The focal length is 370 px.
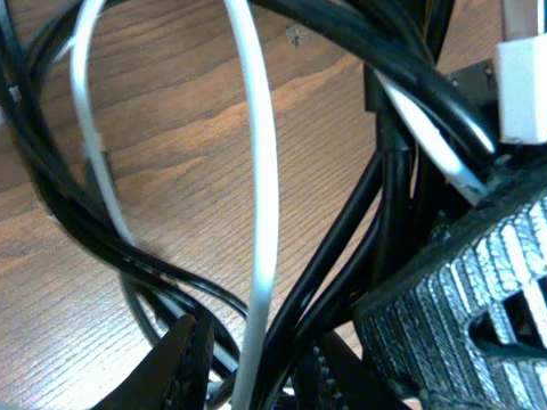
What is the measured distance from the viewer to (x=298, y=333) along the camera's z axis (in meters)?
0.081

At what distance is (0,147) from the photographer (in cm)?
18.0

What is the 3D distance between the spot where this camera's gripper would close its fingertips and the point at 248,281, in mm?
139

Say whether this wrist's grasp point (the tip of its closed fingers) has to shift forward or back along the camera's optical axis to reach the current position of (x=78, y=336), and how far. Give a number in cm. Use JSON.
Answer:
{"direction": "forward", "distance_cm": 9.4}

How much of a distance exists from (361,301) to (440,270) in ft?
0.053

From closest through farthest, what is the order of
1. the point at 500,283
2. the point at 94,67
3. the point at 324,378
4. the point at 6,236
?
the point at 500,283
the point at 324,378
the point at 6,236
the point at 94,67

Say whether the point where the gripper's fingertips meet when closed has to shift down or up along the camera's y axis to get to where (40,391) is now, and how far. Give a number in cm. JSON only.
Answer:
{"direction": "down", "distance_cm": 6.1}

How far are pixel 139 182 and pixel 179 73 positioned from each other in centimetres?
7.2

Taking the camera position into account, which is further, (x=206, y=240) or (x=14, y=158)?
(x=206, y=240)

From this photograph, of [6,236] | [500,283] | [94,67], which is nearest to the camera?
[500,283]

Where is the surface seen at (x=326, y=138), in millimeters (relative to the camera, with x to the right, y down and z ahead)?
(37, -47, 267)

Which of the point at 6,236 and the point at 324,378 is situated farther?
the point at 6,236

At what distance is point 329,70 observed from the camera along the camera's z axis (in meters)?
0.272

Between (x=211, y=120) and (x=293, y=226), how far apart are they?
0.087 meters

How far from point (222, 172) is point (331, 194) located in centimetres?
8.1

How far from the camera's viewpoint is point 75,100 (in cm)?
19.2

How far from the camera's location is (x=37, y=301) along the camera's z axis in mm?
182

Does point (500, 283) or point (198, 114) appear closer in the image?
point (500, 283)

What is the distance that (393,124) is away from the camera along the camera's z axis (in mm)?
69

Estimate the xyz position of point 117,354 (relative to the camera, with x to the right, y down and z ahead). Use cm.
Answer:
(-8.5, 8.2, 19.7)

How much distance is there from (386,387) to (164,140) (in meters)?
0.188

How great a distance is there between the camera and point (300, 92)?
0.260m

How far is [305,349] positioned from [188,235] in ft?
0.491

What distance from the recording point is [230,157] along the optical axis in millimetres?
234

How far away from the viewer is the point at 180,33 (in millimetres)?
226

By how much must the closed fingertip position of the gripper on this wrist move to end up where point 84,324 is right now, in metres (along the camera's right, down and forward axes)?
(-0.094, 0.030, 0.096)

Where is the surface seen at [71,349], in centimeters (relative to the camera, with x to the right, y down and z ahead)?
(-10.6, 7.6, 18.7)
